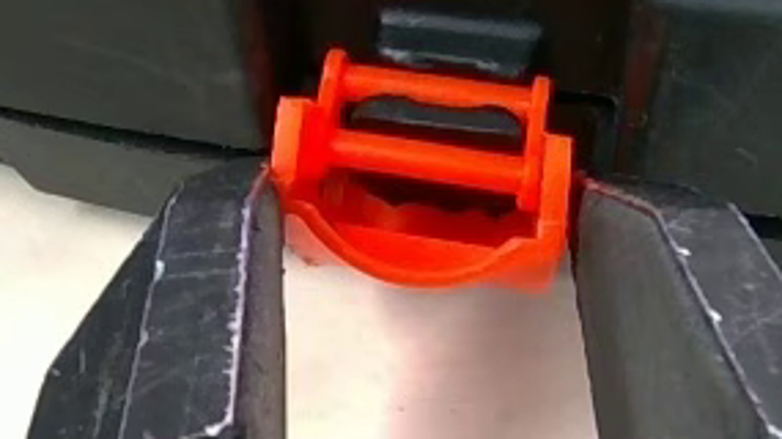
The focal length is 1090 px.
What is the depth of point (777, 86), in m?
0.086
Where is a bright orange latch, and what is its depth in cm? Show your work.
Position in the image: (426, 212)
Edge pixels: (272, 155), (568, 194)
Span in pixels = sqrt((568 - 272)^2 + (194 - 155)^2) = 299 px
Physical span ≈ 2.8 cm
Depth = focal length * physical span / span in pixels = 1090 * 2.8 / 299 = 10.2 cm
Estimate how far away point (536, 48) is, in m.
0.101
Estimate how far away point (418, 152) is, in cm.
10.1
